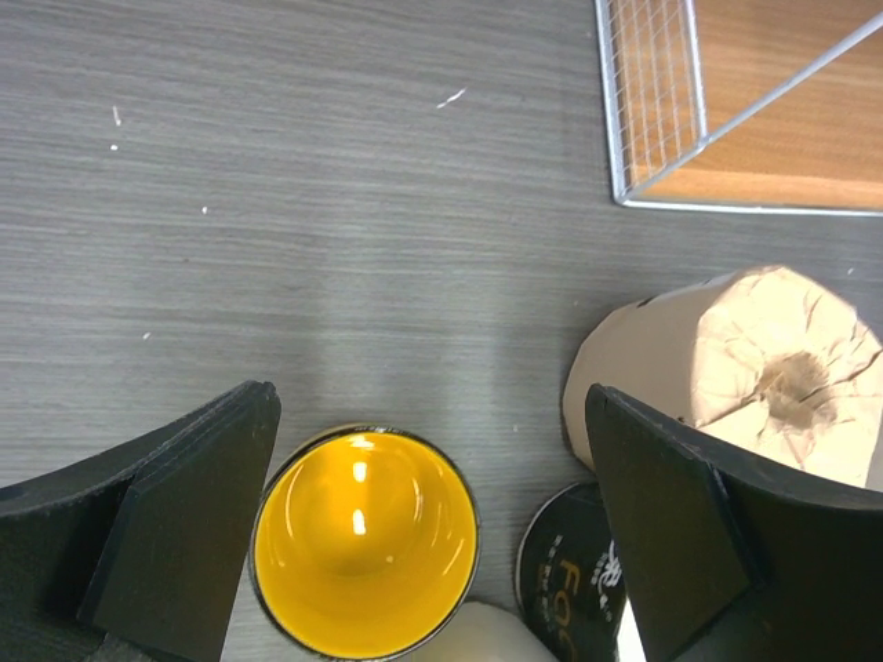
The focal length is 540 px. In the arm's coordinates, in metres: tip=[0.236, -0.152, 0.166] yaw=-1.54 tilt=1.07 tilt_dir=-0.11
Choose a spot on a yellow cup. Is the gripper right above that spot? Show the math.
Yellow cup: pixel (366, 537)
Going straight down, the gripper lands at: (366, 416)
Error right in the picture ≈ 0.001 m
Error up in the picture ≈ -0.061 m
Picture right, in the arm's axes = (cos(yaw), sin(yaw)) = (cos(-1.54), sin(-1.54)) = (0.031, -1.000)
Picture up, in the arm's axes = (-sin(yaw), cos(yaw)) = (1.000, 0.031)
Move = error right × picture right + error up × picture up = 0.001 × (0.031, -1.000) + (-0.061) × (1.000, 0.031) = (-0.061, -0.003) m
Target = tip + move = (0.236, -0.152) + (-0.061, -0.003) = (0.175, -0.155) m
Length of the move = √((-0.061)² + (-0.003)²) = 0.061 m
Lined up (within 0.02 m)? 0.061 ≥ 0.02, so no
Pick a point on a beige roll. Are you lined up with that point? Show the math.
Beige roll: pixel (759, 357)
Going straight down, the gripper lands at: (366, 416)
Error right in the picture ≈ 0.147 m
Error up in the picture ≈ 0.020 m
Picture right, in the arm's axes = (cos(yaw), sin(yaw)) = (cos(-1.54), sin(-1.54)) = (0.031, -1.000)
Picture up, in the arm's axes = (-sin(yaw), cos(yaw)) = (1.000, 0.031)
Move = error right × picture right + error up × picture up = 0.147 × (0.031, -1.000) + 0.020 × (1.000, 0.031) = (0.025, -0.146) m
Target = tip + move = (0.236, -0.152) + (0.025, -0.146) = (0.261, -0.298) m
Length of the move = √(0.025² + (-0.146)²) = 0.148 m
Lined up (within 0.02 m)? 0.148 ≥ 0.02, so no
